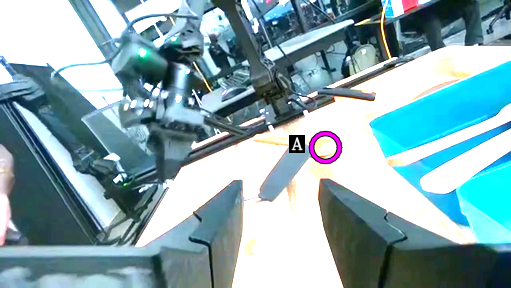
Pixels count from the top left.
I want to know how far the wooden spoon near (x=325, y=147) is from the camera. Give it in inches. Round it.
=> 21
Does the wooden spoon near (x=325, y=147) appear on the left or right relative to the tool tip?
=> right
